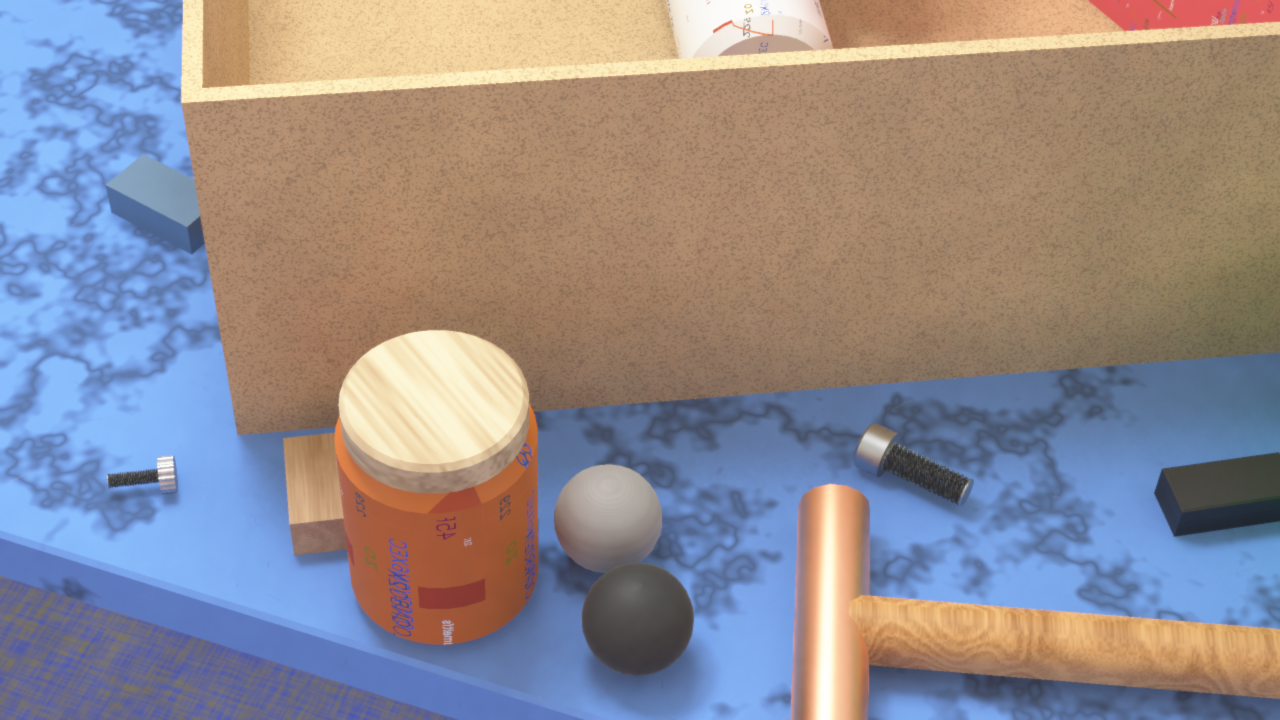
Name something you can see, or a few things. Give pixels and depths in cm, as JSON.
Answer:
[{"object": "bolt", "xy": [908, 465], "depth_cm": 81.8}, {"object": "ball", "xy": [637, 619], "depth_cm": 73.7}]

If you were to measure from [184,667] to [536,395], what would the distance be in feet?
2.750

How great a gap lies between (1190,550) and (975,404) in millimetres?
103

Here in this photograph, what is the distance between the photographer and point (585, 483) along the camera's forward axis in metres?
0.775

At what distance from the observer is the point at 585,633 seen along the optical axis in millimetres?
751

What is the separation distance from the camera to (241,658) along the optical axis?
1.601 meters

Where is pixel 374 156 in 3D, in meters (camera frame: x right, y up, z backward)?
(-0.092, 0.070, -0.738)

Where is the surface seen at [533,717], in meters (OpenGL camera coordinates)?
(-0.038, -0.128, -0.765)

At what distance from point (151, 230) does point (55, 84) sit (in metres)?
0.112

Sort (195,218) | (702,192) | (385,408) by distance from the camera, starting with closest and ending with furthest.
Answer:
1. (385,408)
2. (702,192)
3. (195,218)

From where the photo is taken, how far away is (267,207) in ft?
2.457

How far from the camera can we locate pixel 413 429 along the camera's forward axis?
0.707 m

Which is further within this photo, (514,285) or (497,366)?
(514,285)

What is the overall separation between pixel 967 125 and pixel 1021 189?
4.2 cm

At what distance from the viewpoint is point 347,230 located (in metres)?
0.762

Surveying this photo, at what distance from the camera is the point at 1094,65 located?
0.750 metres

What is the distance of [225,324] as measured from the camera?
0.789m
